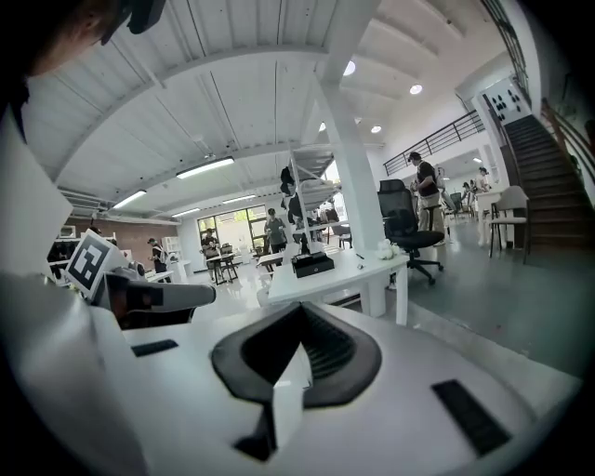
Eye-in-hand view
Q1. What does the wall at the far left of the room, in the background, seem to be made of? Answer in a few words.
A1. Reddish-brown brick

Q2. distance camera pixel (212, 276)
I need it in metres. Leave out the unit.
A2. 3.644

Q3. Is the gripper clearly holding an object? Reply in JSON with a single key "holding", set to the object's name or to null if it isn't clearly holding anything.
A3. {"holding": null}

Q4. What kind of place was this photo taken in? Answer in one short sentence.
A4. It was taken in a large, bright indoor workspace with a high ceiling.

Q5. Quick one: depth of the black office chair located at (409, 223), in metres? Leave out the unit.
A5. 1.434

